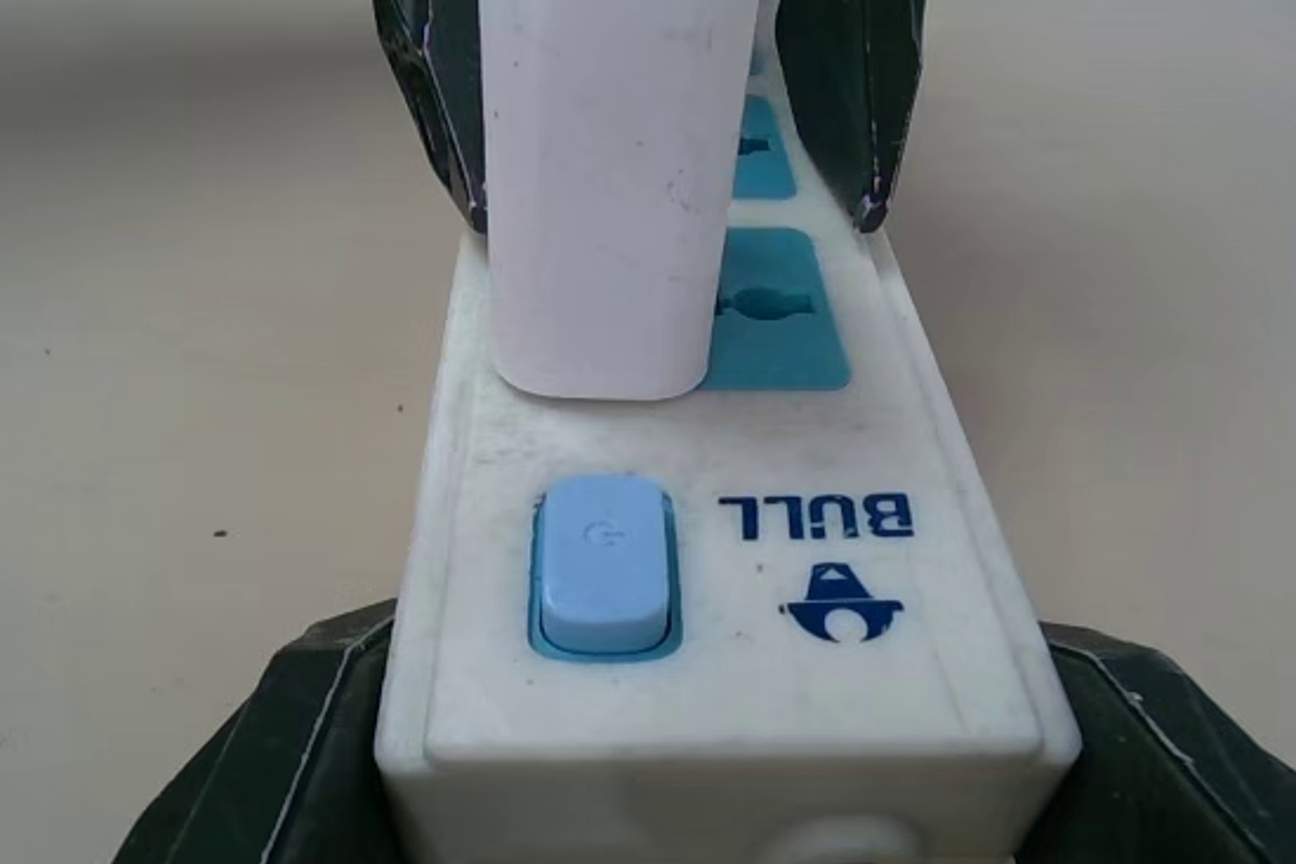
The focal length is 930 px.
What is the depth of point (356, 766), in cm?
7.0
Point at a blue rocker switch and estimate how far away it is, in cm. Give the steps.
Position in the image: (602, 566)
Endpoints: (533, 567), (675, 567)
Apparent span = 675 − 533 = 142 px
Actual span ≈ 1.2 cm
Distance = focal length × actual span / apparent span = 930 × 1.2 / 142 = 7.9 cm
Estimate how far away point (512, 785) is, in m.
0.071
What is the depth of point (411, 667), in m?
0.074
